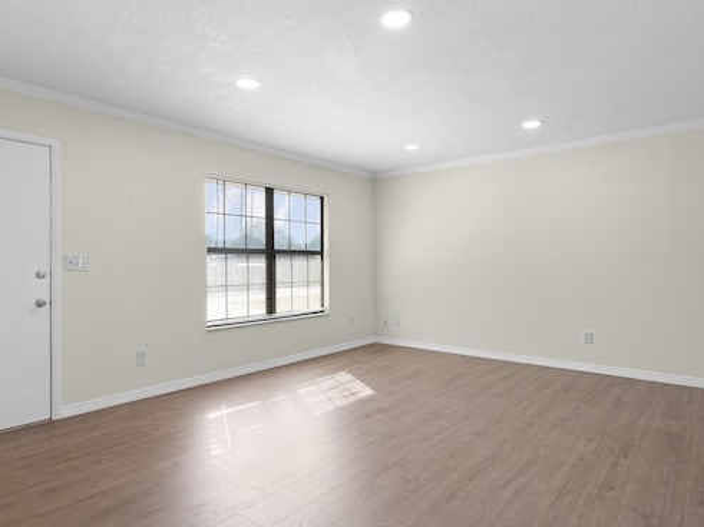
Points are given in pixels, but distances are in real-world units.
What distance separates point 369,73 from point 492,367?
3.57 m

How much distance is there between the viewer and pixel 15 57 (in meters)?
2.77

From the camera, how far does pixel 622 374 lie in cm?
492

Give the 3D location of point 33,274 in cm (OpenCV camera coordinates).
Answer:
(-241, 8, 322)

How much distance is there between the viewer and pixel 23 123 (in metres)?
3.19

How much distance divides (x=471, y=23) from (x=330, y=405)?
9.63 feet

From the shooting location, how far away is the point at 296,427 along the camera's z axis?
327 centimetres

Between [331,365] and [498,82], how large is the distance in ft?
11.1

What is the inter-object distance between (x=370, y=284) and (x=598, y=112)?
3.60 metres

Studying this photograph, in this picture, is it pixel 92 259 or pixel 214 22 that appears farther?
pixel 92 259

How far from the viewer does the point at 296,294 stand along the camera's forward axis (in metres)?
5.71

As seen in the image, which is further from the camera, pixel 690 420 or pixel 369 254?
pixel 369 254

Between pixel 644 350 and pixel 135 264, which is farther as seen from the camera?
pixel 644 350

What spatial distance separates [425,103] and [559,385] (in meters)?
2.98

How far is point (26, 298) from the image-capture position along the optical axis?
318 centimetres

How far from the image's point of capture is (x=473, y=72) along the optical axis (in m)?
3.23

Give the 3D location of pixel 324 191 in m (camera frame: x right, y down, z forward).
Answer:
(-0.38, -0.96, 5.95)

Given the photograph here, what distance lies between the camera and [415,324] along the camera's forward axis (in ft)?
20.9

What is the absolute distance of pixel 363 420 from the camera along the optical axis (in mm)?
3445

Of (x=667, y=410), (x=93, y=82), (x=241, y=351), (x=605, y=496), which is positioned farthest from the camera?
(x=241, y=351)

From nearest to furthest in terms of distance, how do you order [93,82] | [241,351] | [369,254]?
[93,82], [241,351], [369,254]

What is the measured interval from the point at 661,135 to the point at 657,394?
2528mm

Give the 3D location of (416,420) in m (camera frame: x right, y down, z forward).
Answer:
(0.49, 1.21, 3.47)
